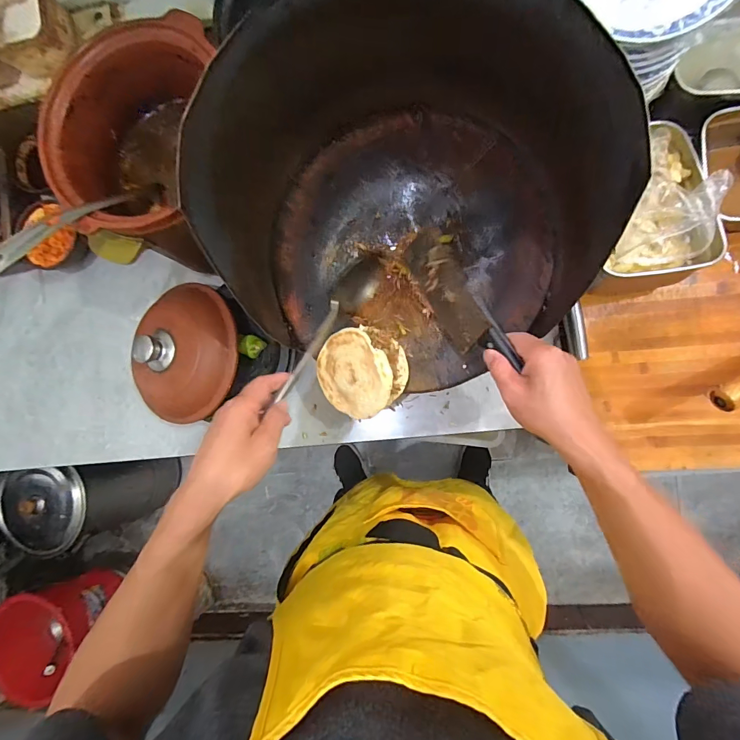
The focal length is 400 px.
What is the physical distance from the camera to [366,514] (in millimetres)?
605

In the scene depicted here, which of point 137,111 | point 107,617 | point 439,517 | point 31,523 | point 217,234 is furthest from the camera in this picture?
point 31,523

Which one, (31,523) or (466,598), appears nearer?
(466,598)

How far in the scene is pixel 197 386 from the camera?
1.818ft

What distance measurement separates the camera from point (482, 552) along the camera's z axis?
517 mm

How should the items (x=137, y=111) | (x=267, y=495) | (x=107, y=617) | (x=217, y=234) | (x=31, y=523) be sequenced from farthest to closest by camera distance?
(x=267, y=495), (x=31, y=523), (x=137, y=111), (x=217, y=234), (x=107, y=617)

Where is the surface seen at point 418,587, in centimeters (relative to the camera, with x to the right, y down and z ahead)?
(4.1, 18.3, 33.3)

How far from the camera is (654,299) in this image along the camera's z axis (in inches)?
20.84

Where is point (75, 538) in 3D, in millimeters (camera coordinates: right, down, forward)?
(-792, 454, 1069)

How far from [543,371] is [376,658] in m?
0.275

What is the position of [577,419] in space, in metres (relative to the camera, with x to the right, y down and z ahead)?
(0.188, 0.045, 0.360)

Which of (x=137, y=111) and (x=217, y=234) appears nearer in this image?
(x=217, y=234)

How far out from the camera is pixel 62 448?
2.135ft

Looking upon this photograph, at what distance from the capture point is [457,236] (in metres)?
0.518

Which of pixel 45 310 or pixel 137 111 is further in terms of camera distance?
pixel 45 310

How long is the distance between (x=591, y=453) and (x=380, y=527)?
29.4cm

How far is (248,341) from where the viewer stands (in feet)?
1.911

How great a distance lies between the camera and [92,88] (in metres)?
0.441

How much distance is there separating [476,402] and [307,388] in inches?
10.09

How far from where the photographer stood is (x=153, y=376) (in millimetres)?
572

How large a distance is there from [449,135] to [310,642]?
0.551 meters

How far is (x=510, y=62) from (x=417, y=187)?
0.528 feet

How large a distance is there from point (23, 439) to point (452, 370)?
2.292ft
